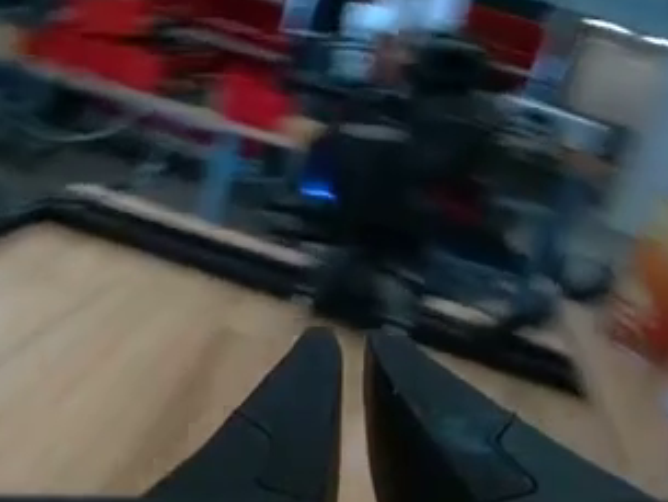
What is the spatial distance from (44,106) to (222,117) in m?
1.439

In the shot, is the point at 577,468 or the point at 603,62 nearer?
the point at 577,468

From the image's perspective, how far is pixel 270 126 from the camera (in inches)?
99.05

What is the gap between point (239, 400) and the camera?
21.95 inches

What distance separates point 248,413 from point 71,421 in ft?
1.417

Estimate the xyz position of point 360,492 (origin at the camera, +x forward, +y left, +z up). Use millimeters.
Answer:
(489, -17, -165)

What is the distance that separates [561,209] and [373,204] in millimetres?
2082

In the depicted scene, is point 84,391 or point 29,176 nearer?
point 84,391

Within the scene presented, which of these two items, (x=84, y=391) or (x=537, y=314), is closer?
(x=84, y=391)

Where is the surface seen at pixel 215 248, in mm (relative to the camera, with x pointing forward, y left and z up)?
(845, 143, 3)

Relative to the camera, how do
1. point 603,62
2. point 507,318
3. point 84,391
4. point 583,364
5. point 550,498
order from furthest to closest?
point 603,62 → point 507,318 → point 84,391 → point 583,364 → point 550,498

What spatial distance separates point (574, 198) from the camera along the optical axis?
8.613ft

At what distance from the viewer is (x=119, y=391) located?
0.515m

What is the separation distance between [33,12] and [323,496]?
3.145 m

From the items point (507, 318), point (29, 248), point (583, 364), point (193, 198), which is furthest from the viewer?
point (193, 198)

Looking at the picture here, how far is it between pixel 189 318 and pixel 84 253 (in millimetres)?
157

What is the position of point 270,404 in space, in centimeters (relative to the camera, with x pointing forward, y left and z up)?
(7.7, 0.7, -1.7)

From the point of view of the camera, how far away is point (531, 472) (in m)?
0.064

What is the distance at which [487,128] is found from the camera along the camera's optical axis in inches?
21.88

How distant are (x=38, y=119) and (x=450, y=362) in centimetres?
341.8

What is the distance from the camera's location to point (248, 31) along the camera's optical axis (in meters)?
4.338

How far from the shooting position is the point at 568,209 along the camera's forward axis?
262.8 cm

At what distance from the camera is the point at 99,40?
98.54 inches
